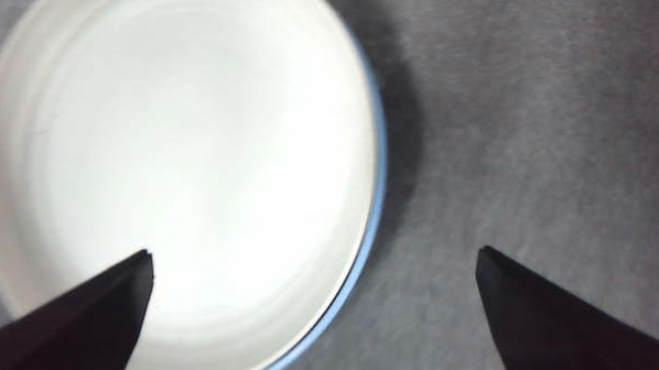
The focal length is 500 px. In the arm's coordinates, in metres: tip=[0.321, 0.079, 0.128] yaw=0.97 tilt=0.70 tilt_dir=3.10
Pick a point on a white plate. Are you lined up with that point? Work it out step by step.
White plate: pixel (175, 156)
Where the gripper would land, going straight down: (411, 258)
Error right in the picture ~ -0.115 m
Error up in the picture ~ 0.048 m
Picture right, in the arm's axes = (cos(yaw), sin(yaw)) = (cos(0.97), sin(0.97)) = (0.565, 0.825)
Picture up, in the arm's axes = (-sin(yaw), cos(yaw)) = (-0.825, 0.565)
Move = error right * picture right + error up * picture up = -0.115 * (0.565, 0.825) + 0.048 * (-0.825, 0.565) = (-0.105, -0.068) m
Goal = tip + move = (0.321, 0.079) + (-0.105, -0.068) = (0.216, 0.011) m
Distance to move = sqrt((-0.105)**2 + (-0.068)**2) = 0.125 m
Lined up (within 0.02 m)? 0.125 >= 0.02, so no
